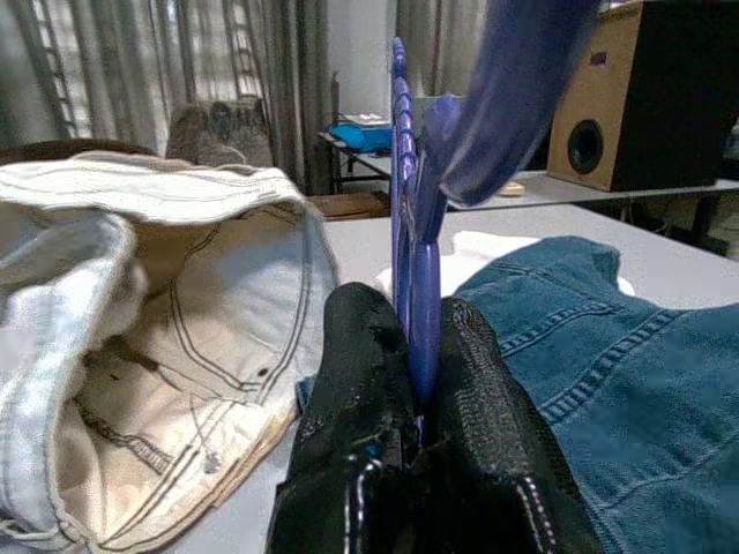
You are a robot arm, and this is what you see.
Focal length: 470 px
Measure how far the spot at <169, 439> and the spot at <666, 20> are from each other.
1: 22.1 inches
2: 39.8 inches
2

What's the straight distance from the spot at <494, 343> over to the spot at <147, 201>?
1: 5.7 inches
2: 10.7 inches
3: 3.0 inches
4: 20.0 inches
2

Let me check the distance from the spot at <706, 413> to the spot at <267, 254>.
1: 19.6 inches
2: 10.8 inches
2

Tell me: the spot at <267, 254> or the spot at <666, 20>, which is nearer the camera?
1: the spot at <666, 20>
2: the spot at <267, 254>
2

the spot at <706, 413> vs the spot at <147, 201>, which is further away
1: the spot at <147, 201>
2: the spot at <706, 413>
1

